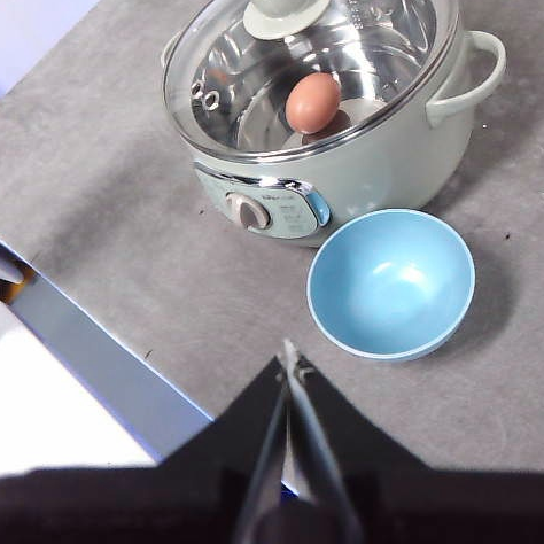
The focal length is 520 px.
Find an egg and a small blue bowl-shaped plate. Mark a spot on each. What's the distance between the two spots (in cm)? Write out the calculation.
Egg: pixel (312, 102), depth ≈ 44.0 cm
Small blue bowl-shaped plate: pixel (391, 279), depth ≈ 42.2 cm
Difference across the image ≈ 16.3 cm
Depth difference = 44.0 - 42.2 = 1.8 cm
Straight-line distance = √(difference across the image² + depth difference²) = √(16.3² + 1.8²) = 16.4 cm
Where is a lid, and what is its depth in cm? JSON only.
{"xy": [379, 41], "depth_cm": 45.2}
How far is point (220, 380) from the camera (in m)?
0.440
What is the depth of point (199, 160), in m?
0.404
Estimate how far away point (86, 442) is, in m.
0.466
